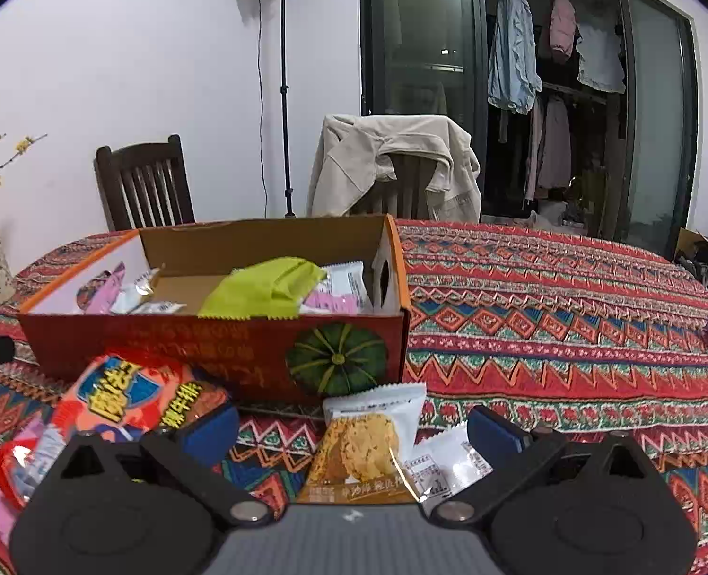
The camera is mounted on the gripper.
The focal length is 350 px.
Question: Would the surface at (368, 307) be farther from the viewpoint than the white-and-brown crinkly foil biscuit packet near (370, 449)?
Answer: Yes

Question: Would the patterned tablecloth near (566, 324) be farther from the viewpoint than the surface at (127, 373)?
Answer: Yes

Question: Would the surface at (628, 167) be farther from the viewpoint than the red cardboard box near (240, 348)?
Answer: Yes

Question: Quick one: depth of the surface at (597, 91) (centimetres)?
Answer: 233.0 cm

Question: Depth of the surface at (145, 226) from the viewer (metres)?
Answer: 0.944 m

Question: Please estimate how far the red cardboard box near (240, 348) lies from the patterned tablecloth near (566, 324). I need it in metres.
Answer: 0.298 m

